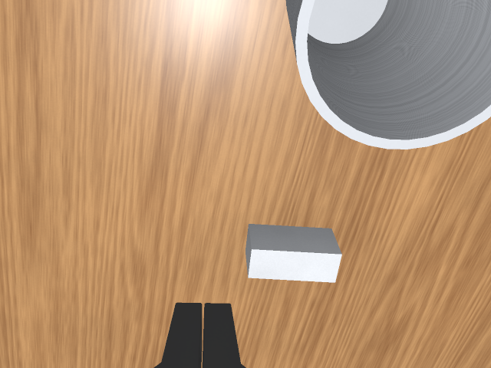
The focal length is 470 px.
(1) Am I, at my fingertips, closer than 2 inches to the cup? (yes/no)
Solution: no
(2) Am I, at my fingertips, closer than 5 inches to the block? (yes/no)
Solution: yes
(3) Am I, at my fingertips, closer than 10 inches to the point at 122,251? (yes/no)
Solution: yes
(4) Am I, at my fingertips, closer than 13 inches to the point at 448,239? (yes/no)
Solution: yes
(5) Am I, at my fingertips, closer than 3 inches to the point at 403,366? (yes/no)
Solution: no
